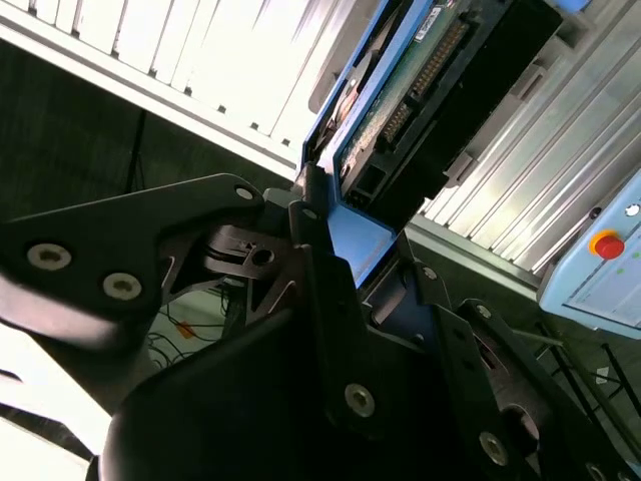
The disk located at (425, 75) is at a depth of 12.1cm.
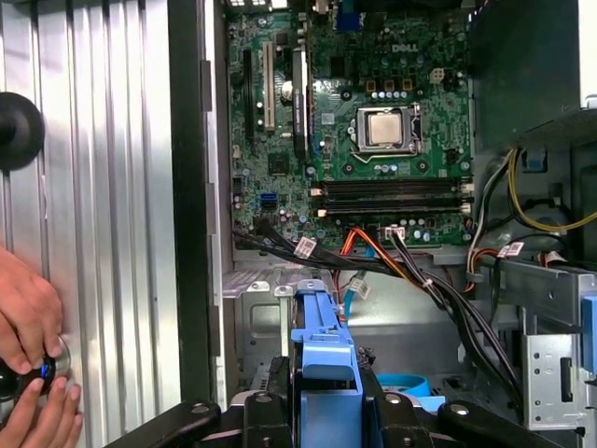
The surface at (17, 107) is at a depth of 39.3cm.
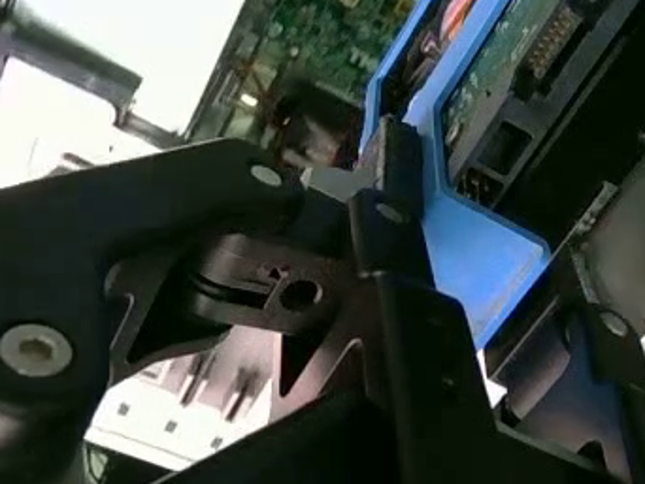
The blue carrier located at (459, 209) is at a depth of 12.6cm.
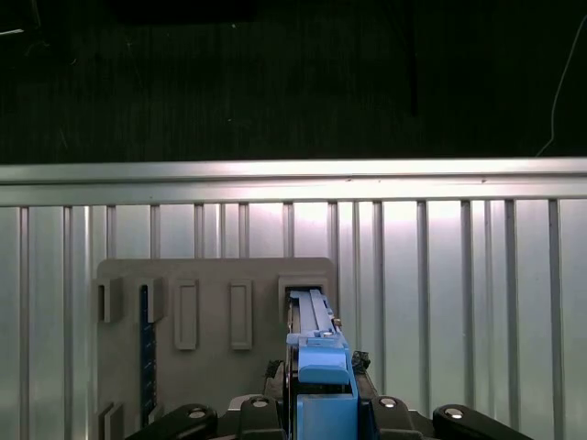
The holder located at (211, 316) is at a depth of 31.0cm.
